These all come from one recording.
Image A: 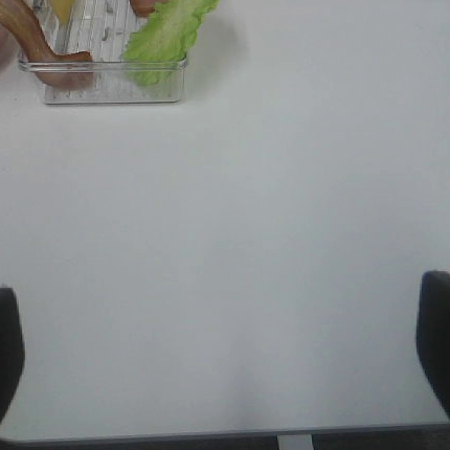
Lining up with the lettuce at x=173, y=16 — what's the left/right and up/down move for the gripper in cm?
left 2.5 cm / up 4.3 cm
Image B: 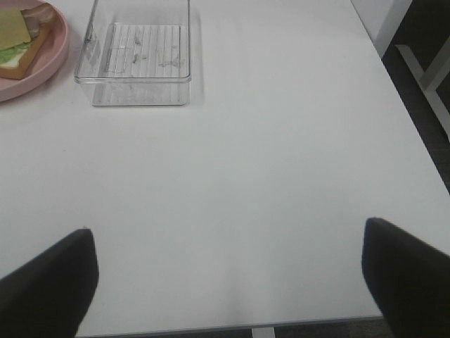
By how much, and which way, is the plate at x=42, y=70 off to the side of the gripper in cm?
left 21.4 cm
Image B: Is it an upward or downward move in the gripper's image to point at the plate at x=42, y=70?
up
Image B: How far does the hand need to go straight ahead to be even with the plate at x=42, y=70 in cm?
34.2 cm
